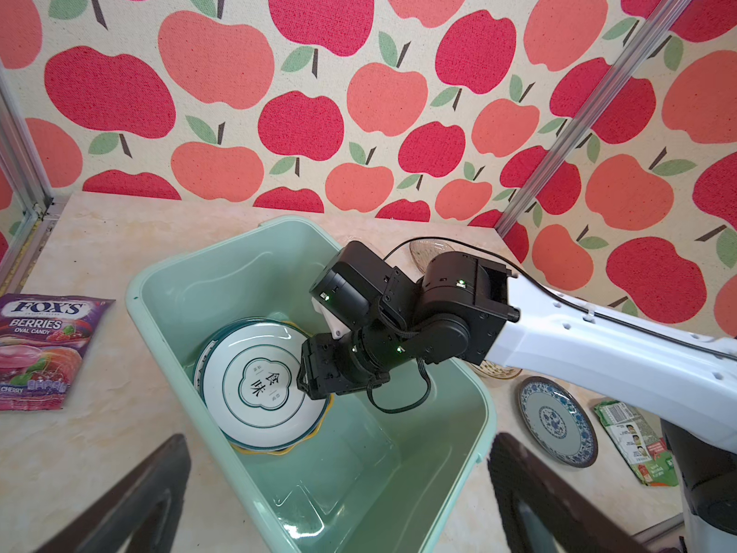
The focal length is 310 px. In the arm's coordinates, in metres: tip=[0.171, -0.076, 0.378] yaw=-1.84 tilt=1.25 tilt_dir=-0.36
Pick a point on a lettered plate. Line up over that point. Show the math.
Lettered plate: pixel (263, 413)
Where the gripper would land: (274, 534)
Offset right in the picture: about -0.017 m
Offset up in the picture: about 0.135 m
Picture right, in the arm's axes = (cos(yaw), sin(yaw)) = (cos(-1.84), sin(-1.84)) = (-0.266, -0.964)
Picture up, in the arm's axes = (-sin(yaw), cos(yaw)) = (0.964, -0.266)
Move = offset right * picture right + offset up * picture up = -0.017 * (-0.266, -0.964) + 0.135 * (0.964, -0.266) = (0.135, -0.020) m
Target = tip + move = (0.171, -0.076) + (0.135, -0.020) = (0.306, -0.096) m
Distance to move = sqrt(0.135^2 + (-0.020)^2) = 0.136 m
Lined up before the move (within 0.02 m)? 0.136 >= 0.02, so no
